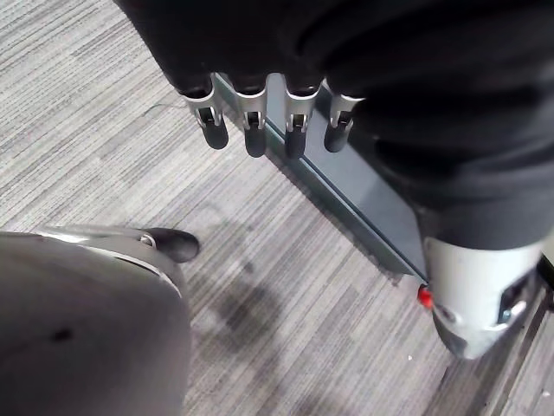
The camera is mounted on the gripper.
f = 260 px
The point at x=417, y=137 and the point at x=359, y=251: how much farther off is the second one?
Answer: 59.2 cm.
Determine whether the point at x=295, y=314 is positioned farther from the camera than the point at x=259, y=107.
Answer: Yes.
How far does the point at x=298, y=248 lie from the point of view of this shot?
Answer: 61.3 cm.
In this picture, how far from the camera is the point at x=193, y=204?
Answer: 56.5 cm.
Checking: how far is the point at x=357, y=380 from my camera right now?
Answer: 60.3 cm.
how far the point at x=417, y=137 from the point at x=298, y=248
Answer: 56.3 cm.
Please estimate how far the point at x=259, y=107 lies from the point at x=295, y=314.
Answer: 53.4 cm.
